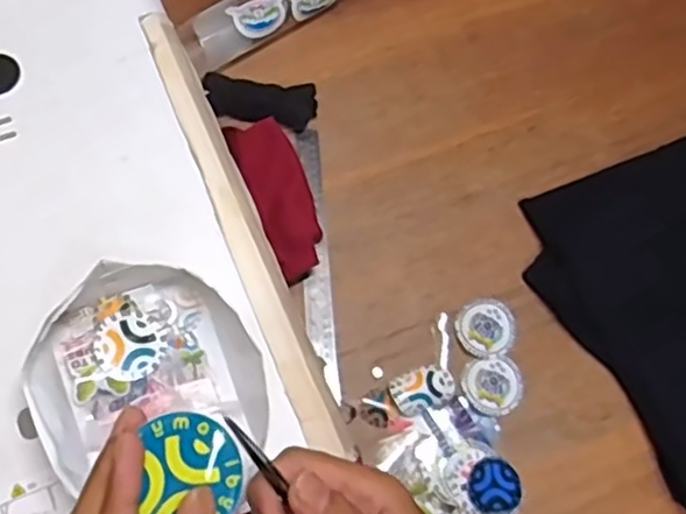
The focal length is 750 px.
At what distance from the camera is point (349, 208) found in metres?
0.817

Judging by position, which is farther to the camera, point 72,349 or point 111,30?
point 111,30

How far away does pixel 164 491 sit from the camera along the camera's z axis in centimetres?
31.3

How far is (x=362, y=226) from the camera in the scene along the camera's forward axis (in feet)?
2.659

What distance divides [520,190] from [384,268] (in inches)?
6.87

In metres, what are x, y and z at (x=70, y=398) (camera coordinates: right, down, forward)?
(-0.200, 0.104, 0.536)

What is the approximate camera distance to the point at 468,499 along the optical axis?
28.89 inches

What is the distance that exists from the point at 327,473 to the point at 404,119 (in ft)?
1.877

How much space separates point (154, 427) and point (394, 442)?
1.507ft

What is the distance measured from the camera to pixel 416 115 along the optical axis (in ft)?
2.825

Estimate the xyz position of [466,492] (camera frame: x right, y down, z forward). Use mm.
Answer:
(116, 224, 735)

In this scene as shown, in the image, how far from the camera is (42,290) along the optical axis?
57.6cm

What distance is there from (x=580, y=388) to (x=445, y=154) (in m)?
0.285

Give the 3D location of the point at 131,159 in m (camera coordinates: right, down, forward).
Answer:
(-0.180, -0.083, 0.621)

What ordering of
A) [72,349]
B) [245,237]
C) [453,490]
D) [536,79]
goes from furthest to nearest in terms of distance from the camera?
[536,79]
[453,490]
[245,237]
[72,349]

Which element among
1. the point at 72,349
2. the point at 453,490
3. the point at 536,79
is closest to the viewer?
the point at 72,349

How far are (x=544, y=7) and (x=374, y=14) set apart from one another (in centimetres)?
21.4

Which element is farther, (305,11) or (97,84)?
(305,11)

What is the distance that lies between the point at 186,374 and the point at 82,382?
0.078m

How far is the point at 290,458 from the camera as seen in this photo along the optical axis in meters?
0.353

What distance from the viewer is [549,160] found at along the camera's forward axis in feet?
2.785

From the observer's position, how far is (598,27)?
3.136 ft

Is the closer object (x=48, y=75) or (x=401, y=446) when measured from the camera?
(x=48, y=75)
